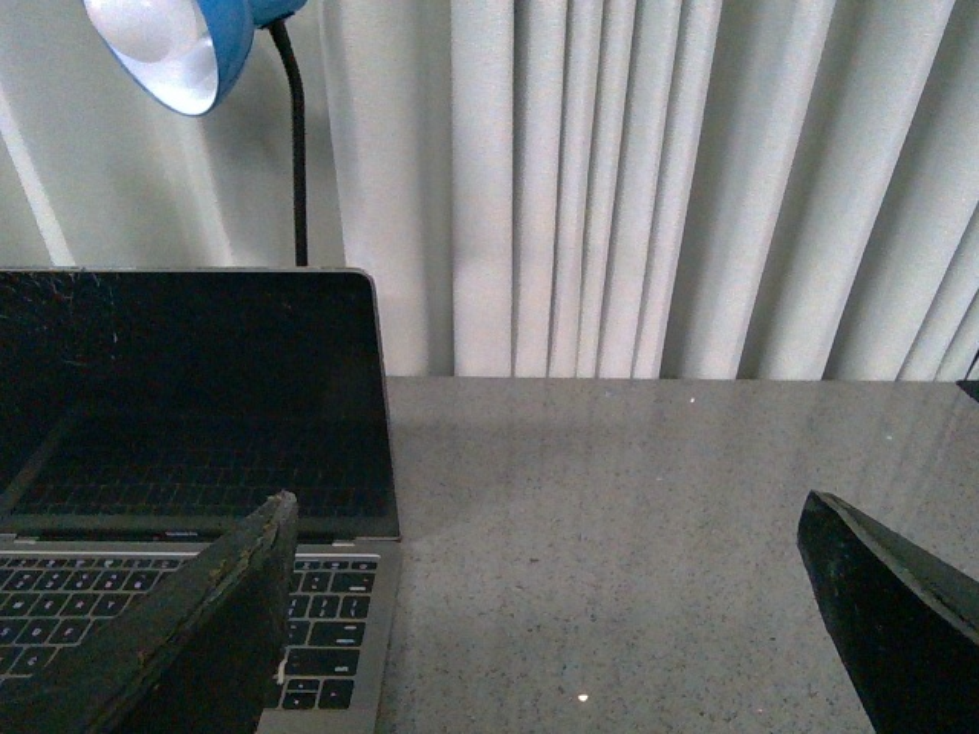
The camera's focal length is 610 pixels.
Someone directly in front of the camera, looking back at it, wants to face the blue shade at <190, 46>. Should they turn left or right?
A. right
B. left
A
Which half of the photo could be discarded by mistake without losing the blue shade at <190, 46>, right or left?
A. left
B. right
B
